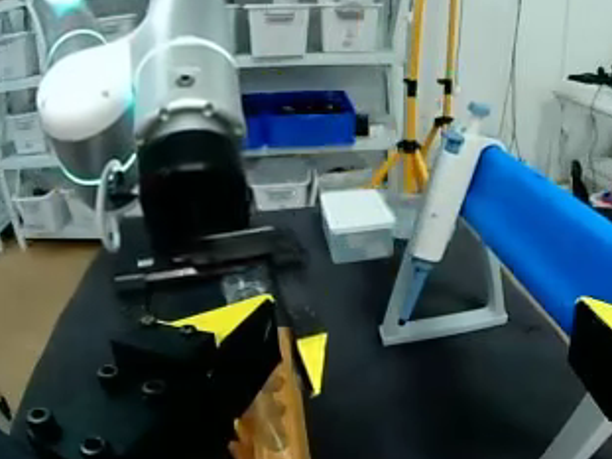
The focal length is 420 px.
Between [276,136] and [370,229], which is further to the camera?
[276,136]

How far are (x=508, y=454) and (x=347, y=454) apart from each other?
0.504ft

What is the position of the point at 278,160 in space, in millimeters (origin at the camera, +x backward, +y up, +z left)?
(-2286, 373, 157)

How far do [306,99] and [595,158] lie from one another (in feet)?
6.952

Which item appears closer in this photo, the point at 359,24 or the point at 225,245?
the point at 225,245

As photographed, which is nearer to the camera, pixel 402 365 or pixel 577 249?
pixel 577 249

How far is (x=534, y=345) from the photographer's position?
444 mm

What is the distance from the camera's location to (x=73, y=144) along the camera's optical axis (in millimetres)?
340

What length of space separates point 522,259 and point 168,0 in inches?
15.31

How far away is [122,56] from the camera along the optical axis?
0.345 meters

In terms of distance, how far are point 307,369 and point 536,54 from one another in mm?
2742

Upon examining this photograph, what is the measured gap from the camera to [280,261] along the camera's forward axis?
274 mm

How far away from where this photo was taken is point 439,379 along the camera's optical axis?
0.431 m

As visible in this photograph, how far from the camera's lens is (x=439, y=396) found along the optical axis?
1.343 ft

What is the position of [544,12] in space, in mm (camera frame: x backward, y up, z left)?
(-2082, 1391, -1485)

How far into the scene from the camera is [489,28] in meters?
2.135

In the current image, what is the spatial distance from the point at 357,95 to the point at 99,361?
2.182 meters

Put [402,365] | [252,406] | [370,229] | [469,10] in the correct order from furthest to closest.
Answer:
[469,10] → [370,229] → [402,365] → [252,406]

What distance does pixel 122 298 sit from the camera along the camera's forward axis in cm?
26.0

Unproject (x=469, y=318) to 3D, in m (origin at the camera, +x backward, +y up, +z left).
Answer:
(-0.495, -0.119, -0.201)

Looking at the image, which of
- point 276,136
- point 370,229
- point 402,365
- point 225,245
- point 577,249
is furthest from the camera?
point 276,136

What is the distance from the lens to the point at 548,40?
217.1cm

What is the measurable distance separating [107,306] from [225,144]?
47.3cm
